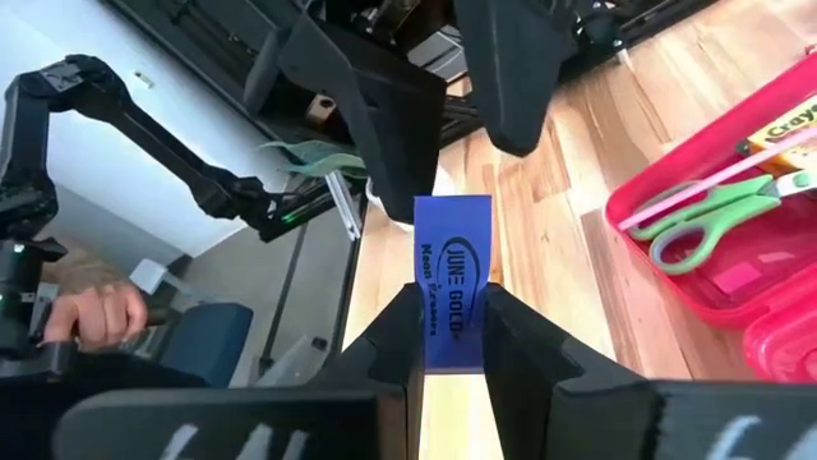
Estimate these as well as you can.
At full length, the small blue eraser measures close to 44 millimeters.
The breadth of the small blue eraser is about 16 millimeters.
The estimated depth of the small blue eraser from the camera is 102 millimeters.
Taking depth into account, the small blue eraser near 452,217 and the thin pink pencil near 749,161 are 310 millimeters apart.
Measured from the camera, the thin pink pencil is 299 millimeters away.
